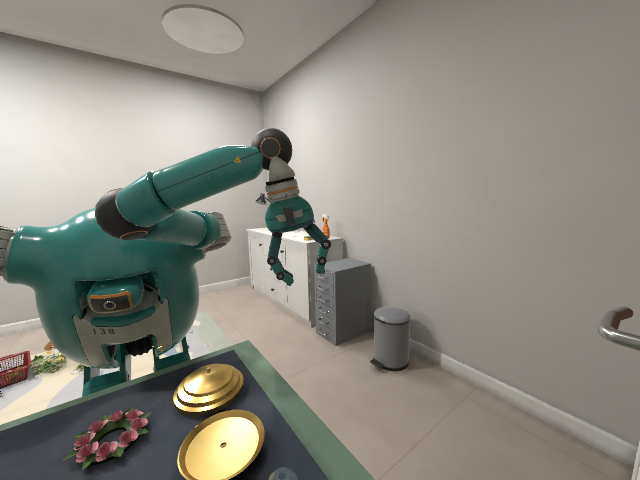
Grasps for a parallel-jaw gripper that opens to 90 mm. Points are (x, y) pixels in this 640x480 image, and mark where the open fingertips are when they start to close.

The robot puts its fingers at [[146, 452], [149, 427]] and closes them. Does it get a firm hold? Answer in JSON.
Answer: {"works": false, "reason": "slips"}

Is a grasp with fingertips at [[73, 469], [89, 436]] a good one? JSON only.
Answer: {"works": false, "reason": "finger_hits_object"}

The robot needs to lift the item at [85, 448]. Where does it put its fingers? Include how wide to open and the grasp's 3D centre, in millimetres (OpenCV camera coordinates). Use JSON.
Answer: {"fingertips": [[55, 465], [106, 440]], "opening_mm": 58, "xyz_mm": [-359, 320, 400]}

